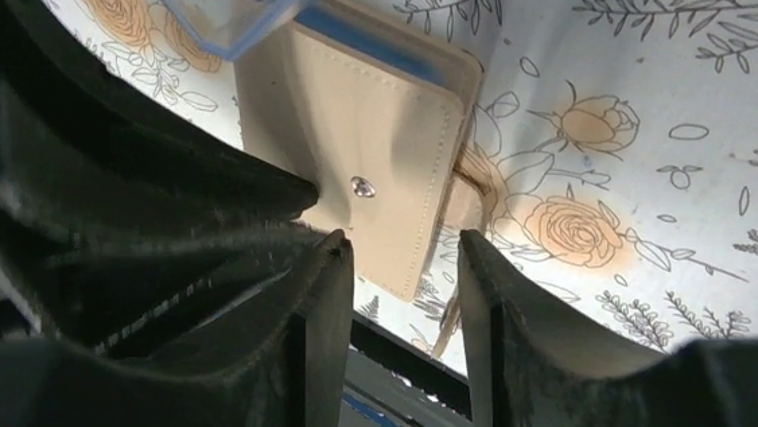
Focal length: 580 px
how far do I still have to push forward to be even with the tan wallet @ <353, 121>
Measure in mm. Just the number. 41
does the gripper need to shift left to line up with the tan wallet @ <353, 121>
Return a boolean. True
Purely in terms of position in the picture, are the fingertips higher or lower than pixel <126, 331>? Higher
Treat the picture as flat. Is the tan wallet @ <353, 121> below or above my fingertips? Above
